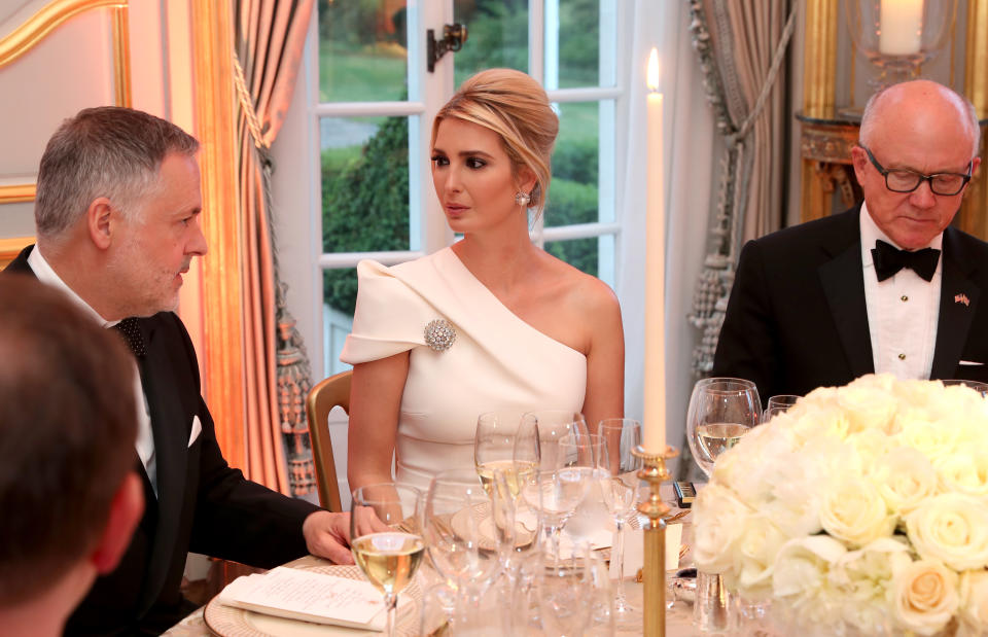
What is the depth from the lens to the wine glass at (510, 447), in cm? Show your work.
Edges: (511, 409), (511, 494)
Actual size across the line of sight ≈ 12.6 cm
Size in pixels = 494 - 409 = 85 px
Focal length ≈ 1140 px
Distance = focal length * actual size / size in pixels = 1140 * 12.6 / 85 = 169.0 cm
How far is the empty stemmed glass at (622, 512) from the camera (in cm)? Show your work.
Edges: (618, 418), (618, 616)
Actual size across the line of sight ≈ 28.0 cm
Size in pixels = 616 - 418 = 198 px
Distance = focal length * actual size / size in pixels = 1140 * 28.0 / 198 = 161.2 cm
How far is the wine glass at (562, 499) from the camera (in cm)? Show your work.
Edges: (574, 423), (563, 557)
Actual size across the line of sight ≈ 18.2 cm
Size in pixels = sqrt((574 - 563)^2 + (557 - 423)^2) = 134 px
Distance = focal length * actual size / size in pixels = 1140 * 18.2 / 134 = 154.8 cm
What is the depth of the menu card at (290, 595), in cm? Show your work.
Edges: (223, 589), (385, 616)
Actual size across the line of sight ≈ 23.1 cm
Size in pixels = sqrt((385 - 223)^2 + (616 - 589)^2) = 164 px
Distance = focal length * actual size / size in pixels = 1140 * 23.1 / 164 = 160.6 cm
